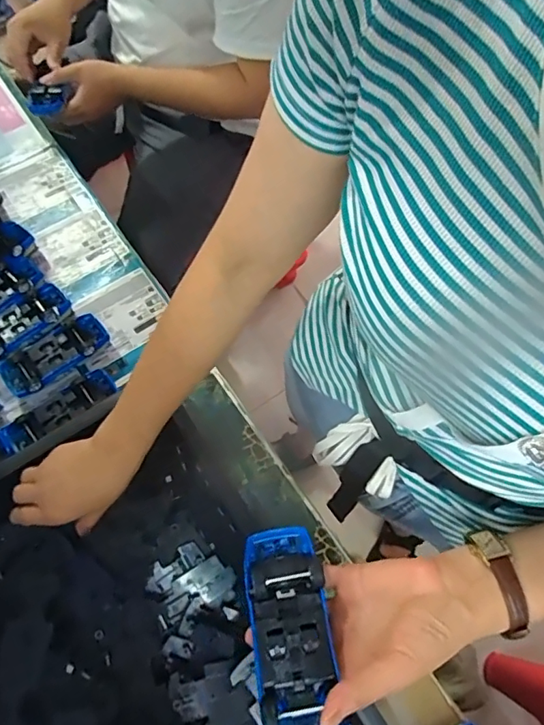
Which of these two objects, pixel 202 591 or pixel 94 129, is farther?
pixel 94 129

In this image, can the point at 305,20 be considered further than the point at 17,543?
No

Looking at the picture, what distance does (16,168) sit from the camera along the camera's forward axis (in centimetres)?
77.0

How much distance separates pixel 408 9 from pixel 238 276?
0.24 meters

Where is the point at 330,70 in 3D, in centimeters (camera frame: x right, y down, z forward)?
(2.9, -14.6, 24.0)

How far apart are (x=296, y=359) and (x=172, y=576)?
0.27m

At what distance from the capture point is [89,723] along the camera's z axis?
43.8 centimetres

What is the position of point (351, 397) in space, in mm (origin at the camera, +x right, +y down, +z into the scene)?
(65, 27, 406)

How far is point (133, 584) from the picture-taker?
51.3 cm

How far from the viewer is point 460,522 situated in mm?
392

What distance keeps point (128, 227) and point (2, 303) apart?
31.8 centimetres

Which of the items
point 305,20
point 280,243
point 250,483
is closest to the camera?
point 305,20

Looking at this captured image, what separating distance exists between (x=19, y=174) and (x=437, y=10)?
752mm

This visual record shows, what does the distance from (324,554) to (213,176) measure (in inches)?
26.01

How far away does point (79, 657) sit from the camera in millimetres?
488

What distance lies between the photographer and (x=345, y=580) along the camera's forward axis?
1.210ft

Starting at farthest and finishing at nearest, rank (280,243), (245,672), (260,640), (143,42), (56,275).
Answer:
1. (143,42)
2. (56,275)
3. (245,672)
4. (280,243)
5. (260,640)

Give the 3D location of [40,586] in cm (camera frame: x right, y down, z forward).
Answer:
(-22.7, 21.8, 50.1)

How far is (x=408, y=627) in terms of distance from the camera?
1.033ft

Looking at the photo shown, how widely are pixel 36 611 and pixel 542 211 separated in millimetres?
539

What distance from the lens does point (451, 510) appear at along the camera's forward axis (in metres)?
0.39

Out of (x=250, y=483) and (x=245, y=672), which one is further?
(x=250, y=483)

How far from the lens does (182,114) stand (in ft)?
2.83
